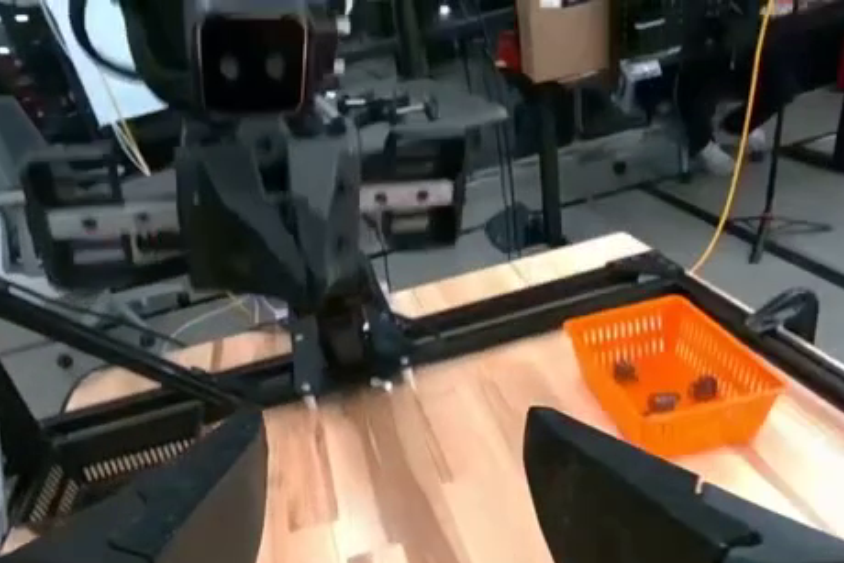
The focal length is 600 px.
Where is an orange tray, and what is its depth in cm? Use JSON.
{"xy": [657, 332], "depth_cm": 56.1}
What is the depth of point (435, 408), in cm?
58.3
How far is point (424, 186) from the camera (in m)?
0.279
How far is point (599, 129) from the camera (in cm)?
355.4
